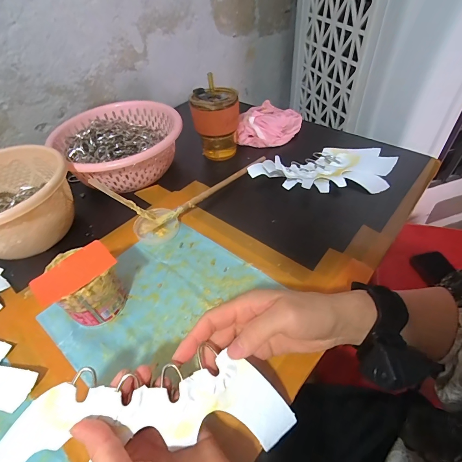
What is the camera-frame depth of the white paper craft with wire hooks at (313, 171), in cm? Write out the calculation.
Edges: (247, 168), (393, 168)
True size parallel to the image plane ≈ 25.6 cm
Size in pixels = 393 − 247 = 146 px
Focal length ≈ 290 px
Depth = focal length × true size / size in pixels = 290 × 25.6 / 146 = 50.8 cm
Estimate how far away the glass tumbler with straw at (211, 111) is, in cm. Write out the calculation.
Edges: (212, 72), (212, 160)
True size parallel to the image plane ≈ 16.1 cm
Size in pixels = 160 − 72 = 88 px
Depth = focal length × true size / size in pixels = 290 × 16.1 / 88 = 53.1 cm
